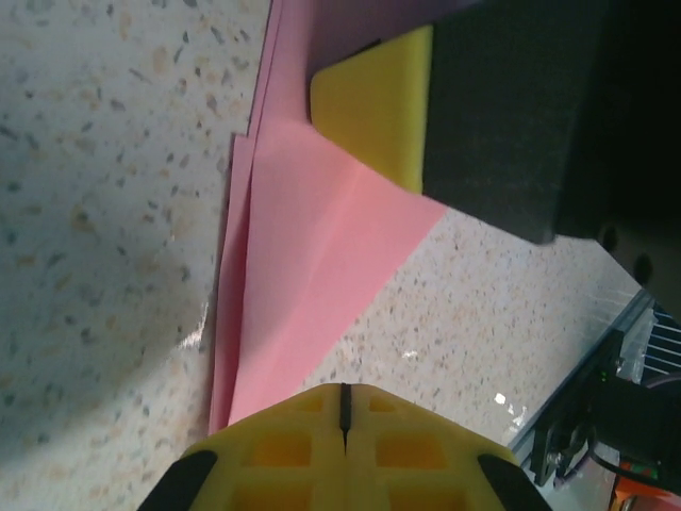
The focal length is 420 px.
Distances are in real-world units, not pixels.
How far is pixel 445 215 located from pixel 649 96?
0.094 meters

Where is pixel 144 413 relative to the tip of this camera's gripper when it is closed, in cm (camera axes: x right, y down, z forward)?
(-4.9, 0.5, 0.8)

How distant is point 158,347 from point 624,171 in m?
0.116

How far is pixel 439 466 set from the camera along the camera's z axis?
0.065m

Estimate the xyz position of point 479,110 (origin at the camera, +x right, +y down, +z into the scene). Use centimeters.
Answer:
(2.9, -3.0, 8.5)

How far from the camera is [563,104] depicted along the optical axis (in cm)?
8.0

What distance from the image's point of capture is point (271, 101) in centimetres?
10.6

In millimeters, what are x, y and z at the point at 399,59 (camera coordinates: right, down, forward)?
(12, -41, 86)

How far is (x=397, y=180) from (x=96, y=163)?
0.064 meters

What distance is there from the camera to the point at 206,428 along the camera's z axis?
0.375 ft

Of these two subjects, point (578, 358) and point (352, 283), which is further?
point (578, 358)

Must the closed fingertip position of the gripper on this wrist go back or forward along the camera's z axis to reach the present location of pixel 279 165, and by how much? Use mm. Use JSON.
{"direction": "forward", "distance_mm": 19}

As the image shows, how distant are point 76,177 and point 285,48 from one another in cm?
5.9

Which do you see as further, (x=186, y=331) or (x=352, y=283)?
(x=352, y=283)

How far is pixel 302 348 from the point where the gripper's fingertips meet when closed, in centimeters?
4.2

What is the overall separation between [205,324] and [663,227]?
105 mm

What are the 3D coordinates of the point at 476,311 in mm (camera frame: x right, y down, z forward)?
(69, 29, 211)

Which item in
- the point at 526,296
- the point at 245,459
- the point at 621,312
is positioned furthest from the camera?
the point at 621,312

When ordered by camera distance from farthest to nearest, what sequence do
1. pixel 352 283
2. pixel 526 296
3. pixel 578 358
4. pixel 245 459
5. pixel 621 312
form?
1. pixel 621 312
2. pixel 578 358
3. pixel 526 296
4. pixel 352 283
5. pixel 245 459

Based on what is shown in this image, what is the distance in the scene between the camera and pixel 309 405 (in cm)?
8.0

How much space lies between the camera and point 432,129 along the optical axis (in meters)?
0.089

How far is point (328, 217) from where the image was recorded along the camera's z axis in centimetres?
12.8

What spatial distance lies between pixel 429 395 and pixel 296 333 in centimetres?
9.7

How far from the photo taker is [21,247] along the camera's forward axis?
3.03 inches

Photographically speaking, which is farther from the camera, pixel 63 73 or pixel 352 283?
pixel 352 283

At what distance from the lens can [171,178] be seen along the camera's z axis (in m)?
0.093

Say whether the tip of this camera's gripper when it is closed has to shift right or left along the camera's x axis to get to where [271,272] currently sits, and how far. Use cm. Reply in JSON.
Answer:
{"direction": "left", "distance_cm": 2.1}
